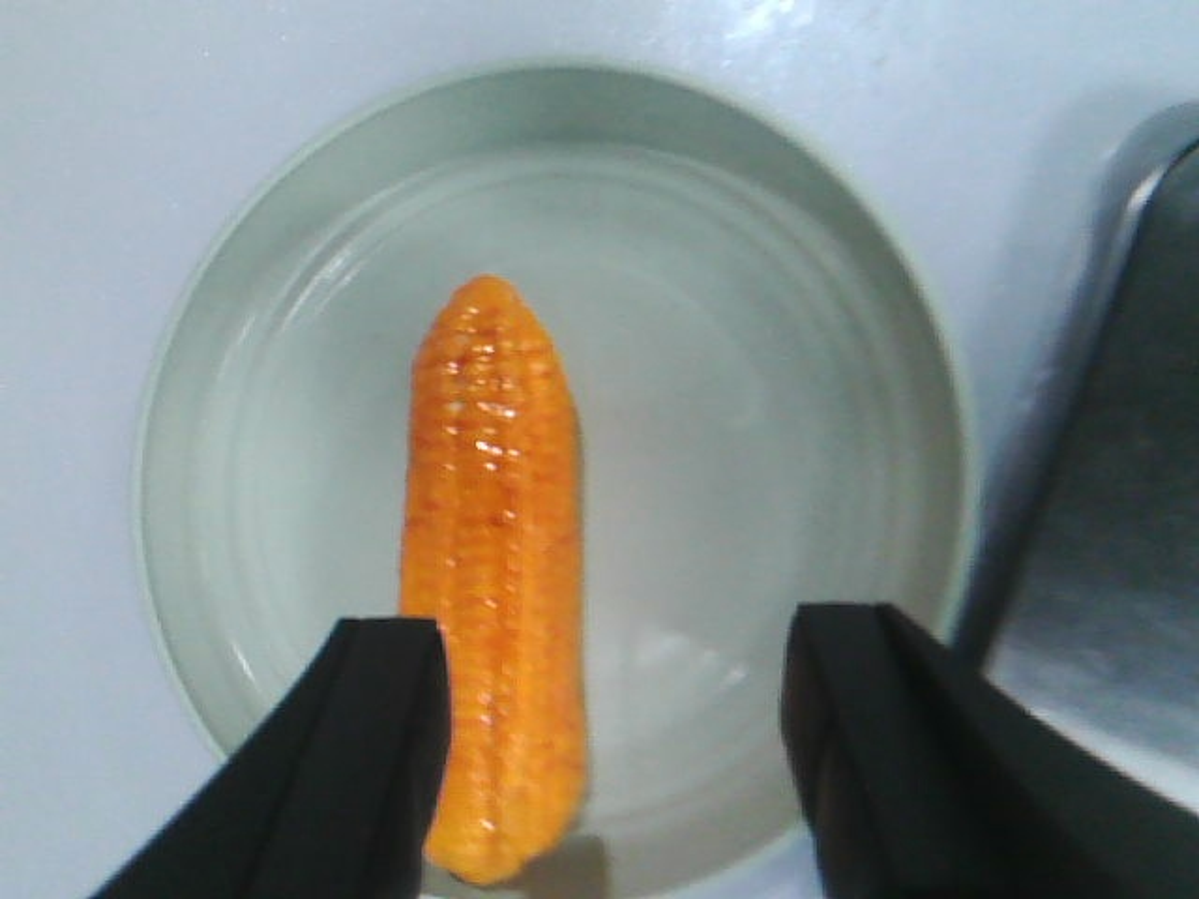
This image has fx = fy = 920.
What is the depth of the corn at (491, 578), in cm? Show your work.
Real size ≈ 3.8 cm
Opposite edges: (401, 581), (579, 577)
Size in the image = √((579 - 401)² + (581 - 577)²) = 178 px
Depth = focal length × real size / size in the image = 920 × 3.8 / 178 = 19.6 cm
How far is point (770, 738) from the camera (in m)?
0.213
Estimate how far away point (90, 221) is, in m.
0.264
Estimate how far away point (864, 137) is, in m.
0.220
